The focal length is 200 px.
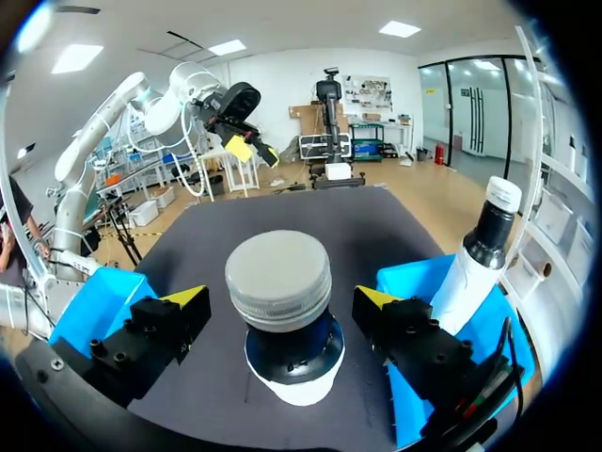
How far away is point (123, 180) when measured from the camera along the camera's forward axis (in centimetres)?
197.5

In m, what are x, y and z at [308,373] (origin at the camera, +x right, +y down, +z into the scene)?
(0.009, 0.074, 0.075)

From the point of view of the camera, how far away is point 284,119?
12.065 feet

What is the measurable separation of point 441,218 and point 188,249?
2209 millimetres

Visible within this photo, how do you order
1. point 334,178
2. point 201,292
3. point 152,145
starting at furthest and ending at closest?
point 152,145
point 334,178
point 201,292

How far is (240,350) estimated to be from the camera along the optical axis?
211mm

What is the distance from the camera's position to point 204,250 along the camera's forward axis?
40.7cm

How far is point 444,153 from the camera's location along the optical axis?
303.0 cm

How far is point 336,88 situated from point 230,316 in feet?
8.02

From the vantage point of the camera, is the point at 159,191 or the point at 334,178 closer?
the point at 334,178

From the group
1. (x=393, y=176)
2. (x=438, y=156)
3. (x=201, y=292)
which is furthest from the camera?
(x=438, y=156)

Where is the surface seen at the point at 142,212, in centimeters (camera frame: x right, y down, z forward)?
(-200.0, -10.6, 216.8)

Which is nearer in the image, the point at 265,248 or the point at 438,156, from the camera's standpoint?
the point at 265,248

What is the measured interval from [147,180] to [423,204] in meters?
5.33

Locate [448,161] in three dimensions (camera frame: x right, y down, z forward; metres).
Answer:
(3.218, -1.192, 2.960)

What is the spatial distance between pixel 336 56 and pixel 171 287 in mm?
4513

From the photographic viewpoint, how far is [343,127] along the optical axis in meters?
3.12

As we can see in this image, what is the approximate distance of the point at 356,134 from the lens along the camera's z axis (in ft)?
11.84

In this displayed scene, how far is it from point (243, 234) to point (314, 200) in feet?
0.76

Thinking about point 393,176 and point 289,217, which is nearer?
point 289,217

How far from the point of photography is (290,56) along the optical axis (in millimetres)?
2989

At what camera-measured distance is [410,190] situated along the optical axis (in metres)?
2.27
